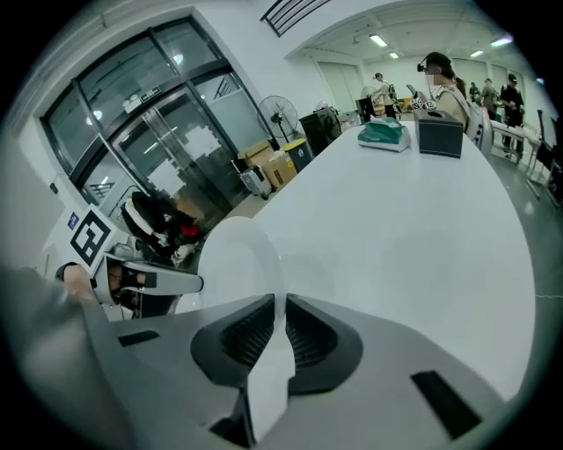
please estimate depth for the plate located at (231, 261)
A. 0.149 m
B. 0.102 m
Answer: A. 0.149 m
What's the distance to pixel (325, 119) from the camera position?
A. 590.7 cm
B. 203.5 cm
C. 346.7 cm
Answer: B. 203.5 cm
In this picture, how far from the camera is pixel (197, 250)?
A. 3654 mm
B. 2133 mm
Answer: B. 2133 mm
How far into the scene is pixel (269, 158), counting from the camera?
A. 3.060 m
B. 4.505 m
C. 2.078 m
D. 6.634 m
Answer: C. 2.078 m
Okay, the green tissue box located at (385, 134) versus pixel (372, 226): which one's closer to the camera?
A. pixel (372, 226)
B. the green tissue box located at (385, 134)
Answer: A. pixel (372, 226)
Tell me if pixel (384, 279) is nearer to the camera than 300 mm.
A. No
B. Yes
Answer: B. Yes
